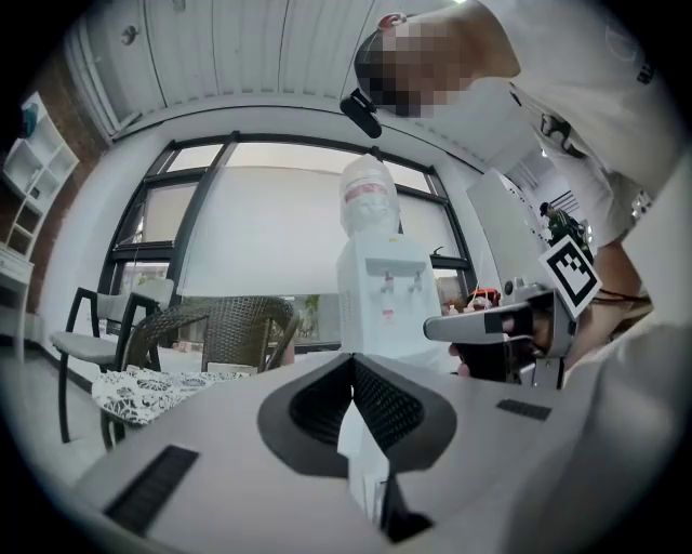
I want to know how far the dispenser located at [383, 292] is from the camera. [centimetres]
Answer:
About 50.5 cm
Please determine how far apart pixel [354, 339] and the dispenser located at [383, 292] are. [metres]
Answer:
About 0.171 m
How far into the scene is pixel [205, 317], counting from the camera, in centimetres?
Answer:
About 49.3 cm
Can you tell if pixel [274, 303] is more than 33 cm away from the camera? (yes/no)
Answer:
Yes
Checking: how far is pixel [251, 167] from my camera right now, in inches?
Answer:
About 50.2 in
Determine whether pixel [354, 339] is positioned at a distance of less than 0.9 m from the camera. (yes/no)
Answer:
Yes
